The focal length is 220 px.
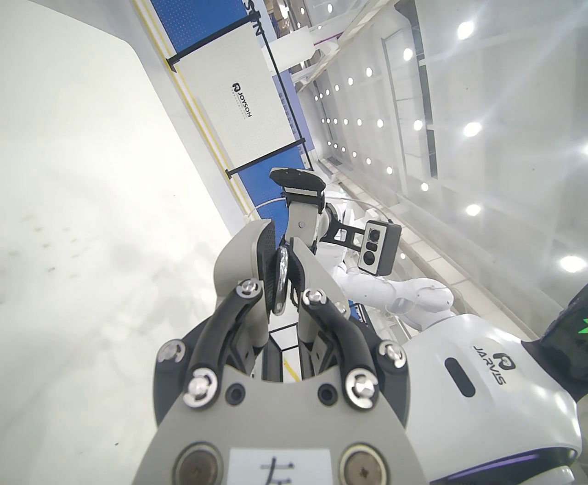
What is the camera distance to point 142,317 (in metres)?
0.30

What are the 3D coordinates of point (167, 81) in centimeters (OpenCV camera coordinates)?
(-131.1, -180.2, 234.0)

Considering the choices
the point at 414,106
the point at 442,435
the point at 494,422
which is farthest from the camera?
the point at 414,106

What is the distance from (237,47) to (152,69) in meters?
0.96

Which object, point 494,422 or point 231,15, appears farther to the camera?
point 231,15

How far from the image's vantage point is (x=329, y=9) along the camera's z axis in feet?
25.05

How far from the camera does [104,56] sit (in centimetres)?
36.5

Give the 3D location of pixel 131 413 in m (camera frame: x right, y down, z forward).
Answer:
(-0.181, 0.199, 0.242)

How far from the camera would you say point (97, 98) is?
32.7 centimetres

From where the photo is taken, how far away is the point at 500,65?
5.14m

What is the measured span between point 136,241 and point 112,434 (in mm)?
242

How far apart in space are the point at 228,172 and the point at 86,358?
10.480 feet

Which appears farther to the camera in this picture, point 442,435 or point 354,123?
point 354,123

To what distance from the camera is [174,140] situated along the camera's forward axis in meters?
0.54

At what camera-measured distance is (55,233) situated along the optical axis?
8.65 inches

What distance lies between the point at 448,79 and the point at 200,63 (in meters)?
8.19

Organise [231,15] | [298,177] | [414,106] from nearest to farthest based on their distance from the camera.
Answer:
[298,177] → [231,15] → [414,106]

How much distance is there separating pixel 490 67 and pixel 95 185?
914.6 centimetres

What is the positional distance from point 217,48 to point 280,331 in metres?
3.52

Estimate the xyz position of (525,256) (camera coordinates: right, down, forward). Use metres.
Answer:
(7.071, 0.393, 5.988)

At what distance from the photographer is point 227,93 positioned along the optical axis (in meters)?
2.63

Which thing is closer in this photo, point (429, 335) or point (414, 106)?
point (429, 335)

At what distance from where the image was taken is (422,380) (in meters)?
0.41
